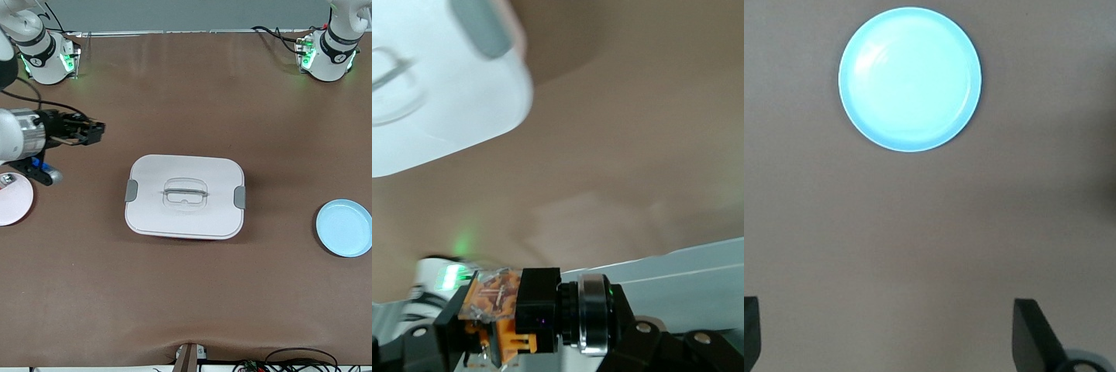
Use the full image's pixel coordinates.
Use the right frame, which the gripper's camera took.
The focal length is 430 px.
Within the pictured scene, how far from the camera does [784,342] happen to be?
66.1 centimetres

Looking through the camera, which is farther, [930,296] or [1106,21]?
[930,296]

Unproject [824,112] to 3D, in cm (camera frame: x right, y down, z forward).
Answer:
(-14.4, -10.0, 57.7)

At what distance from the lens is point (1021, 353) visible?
0.473 ft

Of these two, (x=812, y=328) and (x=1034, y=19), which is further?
(x=812, y=328)

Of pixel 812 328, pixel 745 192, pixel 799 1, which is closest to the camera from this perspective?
pixel 799 1

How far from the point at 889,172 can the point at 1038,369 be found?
0.487 meters

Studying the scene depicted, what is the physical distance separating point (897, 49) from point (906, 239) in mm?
263

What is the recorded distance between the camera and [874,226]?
616 mm

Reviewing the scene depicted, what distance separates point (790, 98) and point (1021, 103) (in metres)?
0.310

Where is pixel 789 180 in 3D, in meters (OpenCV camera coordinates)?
(-0.199, -0.008, 0.600)

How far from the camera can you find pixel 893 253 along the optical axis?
626 millimetres

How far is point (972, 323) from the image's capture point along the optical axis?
652mm

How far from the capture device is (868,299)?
0.643 meters

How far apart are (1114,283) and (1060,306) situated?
8.2cm

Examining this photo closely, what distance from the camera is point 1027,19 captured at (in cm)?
54.8

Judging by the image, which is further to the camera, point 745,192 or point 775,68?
point 745,192

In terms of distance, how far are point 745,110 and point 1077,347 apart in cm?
59.0

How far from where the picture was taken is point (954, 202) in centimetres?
60.7

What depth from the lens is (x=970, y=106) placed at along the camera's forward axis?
1.846ft

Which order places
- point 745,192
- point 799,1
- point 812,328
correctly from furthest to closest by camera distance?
point 812,328
point 745,192
point 799,1

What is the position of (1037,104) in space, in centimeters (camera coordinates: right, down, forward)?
(14.3, -10.9, 57.4)

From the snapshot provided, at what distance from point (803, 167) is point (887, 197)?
0.126 meters
